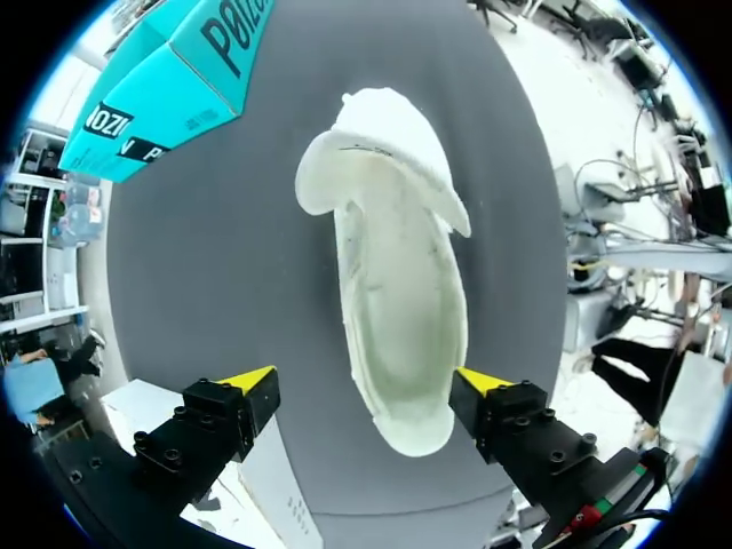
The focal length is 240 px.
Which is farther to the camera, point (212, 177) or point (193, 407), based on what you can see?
point (212, 177)

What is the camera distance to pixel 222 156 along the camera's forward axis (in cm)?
22.0

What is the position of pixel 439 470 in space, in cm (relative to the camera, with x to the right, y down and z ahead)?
(9.7, 25.6, 24.2)

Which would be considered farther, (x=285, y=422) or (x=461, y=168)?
(x=285, y=422)

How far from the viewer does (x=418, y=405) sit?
14.0 cm

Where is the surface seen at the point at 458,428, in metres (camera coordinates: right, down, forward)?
(0.108, 0.176, 0.236)

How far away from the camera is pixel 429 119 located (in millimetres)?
214

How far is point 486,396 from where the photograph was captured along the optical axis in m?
0.07

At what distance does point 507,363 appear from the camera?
9.05 inches

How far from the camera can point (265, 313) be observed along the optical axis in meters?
0.23

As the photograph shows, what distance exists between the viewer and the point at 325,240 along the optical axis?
0.738 ft

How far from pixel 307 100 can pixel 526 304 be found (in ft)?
1.12

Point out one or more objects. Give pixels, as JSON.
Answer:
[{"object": "shoe", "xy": [395, 263]}]

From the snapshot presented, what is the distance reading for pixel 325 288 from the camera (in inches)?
8.97

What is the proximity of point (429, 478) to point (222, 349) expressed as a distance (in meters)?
0.32

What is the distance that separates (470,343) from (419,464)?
0.18 metres

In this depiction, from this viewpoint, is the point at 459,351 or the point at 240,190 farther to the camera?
the point at 240,190

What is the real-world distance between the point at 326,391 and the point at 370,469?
0.13 meters
